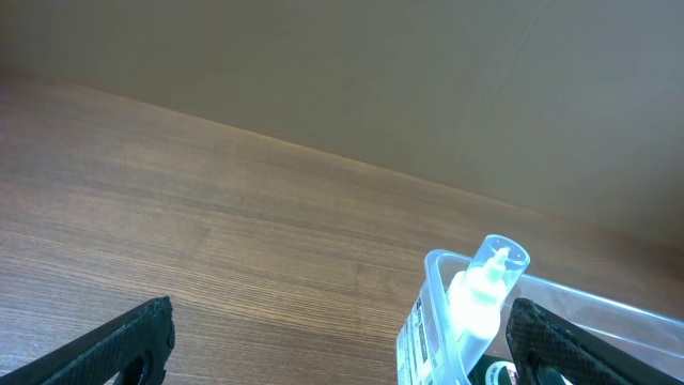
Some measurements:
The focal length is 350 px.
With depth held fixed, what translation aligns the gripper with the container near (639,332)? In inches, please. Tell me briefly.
10.8 inches right and 7.2 inches down, then it's aligned.
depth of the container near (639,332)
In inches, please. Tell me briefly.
Looks like 12.5 inches.
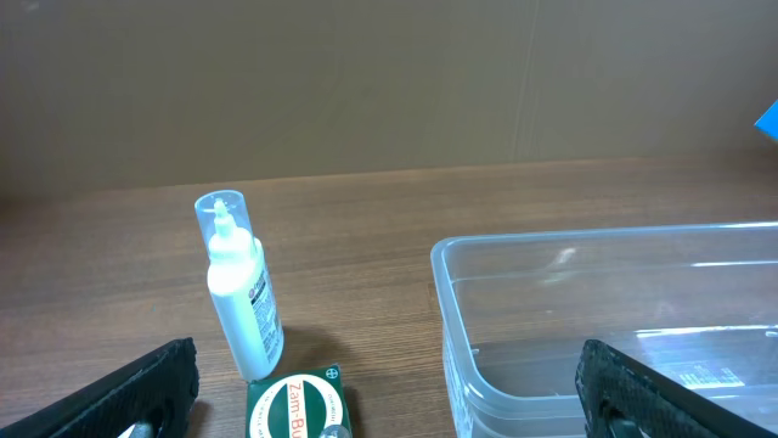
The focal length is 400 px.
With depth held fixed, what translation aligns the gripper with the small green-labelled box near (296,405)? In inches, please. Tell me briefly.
2.3 inches left and 5.4 inches down, then it's aligned.
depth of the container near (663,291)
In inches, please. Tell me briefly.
Looks like 12.0 inches.
